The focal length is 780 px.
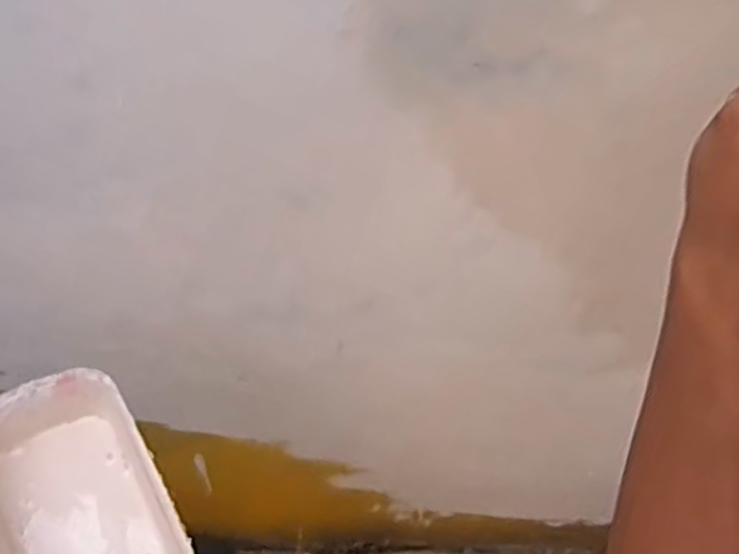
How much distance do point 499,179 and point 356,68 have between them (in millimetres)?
146

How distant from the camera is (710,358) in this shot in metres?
0.358

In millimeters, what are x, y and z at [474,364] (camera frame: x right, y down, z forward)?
(94, 85, 756)

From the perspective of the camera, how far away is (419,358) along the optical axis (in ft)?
2.509

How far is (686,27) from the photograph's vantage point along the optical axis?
0.440m

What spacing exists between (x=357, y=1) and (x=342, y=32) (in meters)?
0.019

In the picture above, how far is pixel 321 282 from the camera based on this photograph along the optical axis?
638 millimetres

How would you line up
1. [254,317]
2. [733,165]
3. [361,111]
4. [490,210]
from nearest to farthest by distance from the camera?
[733,165], [361,111], [490,210], [254,317]

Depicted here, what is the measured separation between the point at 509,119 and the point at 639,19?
3.38 inches

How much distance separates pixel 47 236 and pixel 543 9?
0.347 metres

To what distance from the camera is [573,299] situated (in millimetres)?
691

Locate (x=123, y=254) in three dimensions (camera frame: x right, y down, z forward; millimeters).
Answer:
(-184, -17, 563)

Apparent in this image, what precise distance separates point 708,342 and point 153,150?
313 mm

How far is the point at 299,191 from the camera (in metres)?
0.529

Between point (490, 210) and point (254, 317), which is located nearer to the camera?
point (490, 210)

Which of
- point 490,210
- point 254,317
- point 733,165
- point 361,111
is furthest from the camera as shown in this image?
point 254,317

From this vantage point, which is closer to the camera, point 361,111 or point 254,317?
point 361,111

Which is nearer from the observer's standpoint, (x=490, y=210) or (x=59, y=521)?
(x=59, y=521)

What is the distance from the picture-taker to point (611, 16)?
43.0 cm

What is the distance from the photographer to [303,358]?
0.762 meters

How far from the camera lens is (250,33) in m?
0.403

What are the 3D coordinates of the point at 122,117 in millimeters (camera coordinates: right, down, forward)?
(-142, -90, 439)

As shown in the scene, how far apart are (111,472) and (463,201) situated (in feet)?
0.992
